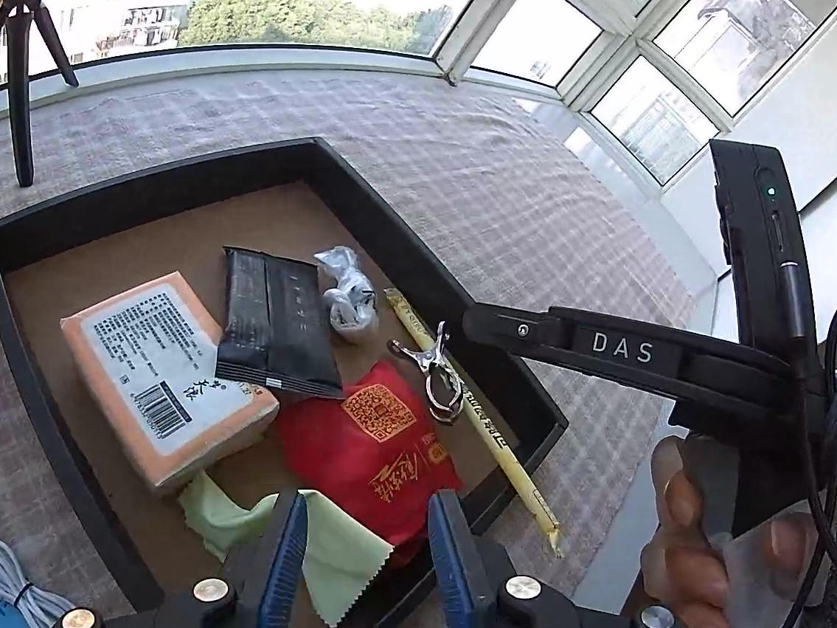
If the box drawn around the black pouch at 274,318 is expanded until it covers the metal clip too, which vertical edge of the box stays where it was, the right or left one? left
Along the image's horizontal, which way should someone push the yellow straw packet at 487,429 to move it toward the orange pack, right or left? left
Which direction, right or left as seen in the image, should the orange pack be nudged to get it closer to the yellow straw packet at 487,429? right
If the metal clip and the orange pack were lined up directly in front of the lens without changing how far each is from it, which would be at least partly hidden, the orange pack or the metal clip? the metal clip
